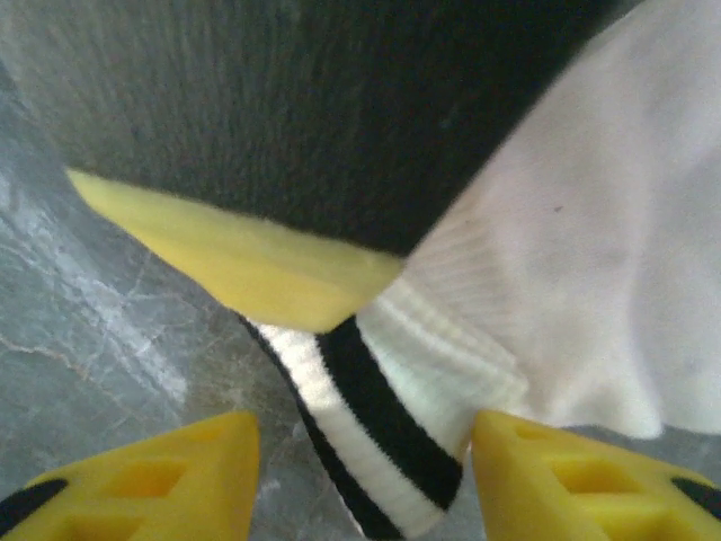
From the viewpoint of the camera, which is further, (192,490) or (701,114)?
(701,114)

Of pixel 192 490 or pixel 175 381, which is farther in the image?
pixel 175 381

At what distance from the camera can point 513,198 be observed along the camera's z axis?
0.342ft

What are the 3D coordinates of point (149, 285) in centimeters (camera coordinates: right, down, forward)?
(-4.9, 0.4, 9.9)

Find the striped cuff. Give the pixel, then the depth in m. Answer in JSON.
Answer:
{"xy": [389, 433], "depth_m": 0.081}

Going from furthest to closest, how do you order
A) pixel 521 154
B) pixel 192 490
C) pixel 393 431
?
pixel 521 154, pixel 393 431, pixel 192 490

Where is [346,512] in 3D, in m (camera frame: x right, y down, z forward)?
(-0.005, 0.061, 0.109)

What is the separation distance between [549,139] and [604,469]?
7.3cm

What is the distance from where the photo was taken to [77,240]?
0.096 metres

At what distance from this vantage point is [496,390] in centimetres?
9.7

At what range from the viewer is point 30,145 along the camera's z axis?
0.093 meters

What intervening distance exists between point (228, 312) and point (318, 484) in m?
0.048

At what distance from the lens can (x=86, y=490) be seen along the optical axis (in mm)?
61

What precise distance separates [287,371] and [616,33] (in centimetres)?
10.9

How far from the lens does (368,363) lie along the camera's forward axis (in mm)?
83

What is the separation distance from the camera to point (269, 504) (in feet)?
0.350

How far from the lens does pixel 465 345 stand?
96mm

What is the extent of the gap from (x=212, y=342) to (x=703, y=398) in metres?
0.128
